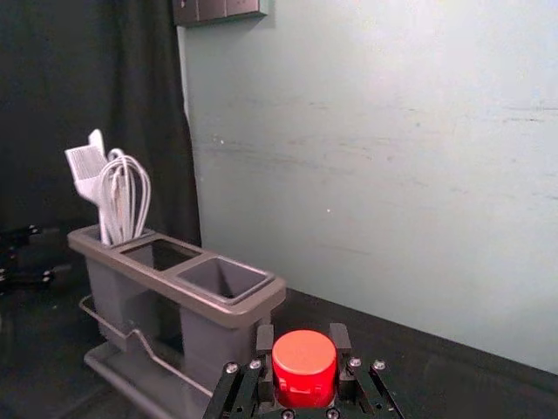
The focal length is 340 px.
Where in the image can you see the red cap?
(305, 368)

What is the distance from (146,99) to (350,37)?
0.529 metres

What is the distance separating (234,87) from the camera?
0.857 metres

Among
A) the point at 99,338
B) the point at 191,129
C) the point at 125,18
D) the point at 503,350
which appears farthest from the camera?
the point at 191,129

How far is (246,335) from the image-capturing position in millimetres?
249

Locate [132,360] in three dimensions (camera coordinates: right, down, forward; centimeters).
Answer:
(-16.4, 16.9, 38.6)

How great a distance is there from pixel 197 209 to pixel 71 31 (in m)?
0.529

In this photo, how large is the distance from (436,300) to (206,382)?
0.611 m

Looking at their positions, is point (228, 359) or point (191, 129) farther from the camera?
point (191, 129)

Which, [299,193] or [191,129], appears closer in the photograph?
[299,193]

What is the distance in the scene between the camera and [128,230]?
34.0 centimetres

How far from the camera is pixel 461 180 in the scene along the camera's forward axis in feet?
2.120

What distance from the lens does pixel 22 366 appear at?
387 mm

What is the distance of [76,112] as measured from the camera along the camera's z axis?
2.627ft

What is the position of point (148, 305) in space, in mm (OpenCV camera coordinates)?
(-136, 99, 358)

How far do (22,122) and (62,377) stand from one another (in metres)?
0.613

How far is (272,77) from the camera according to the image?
2.608 ft

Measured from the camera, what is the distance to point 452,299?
0.719 metres
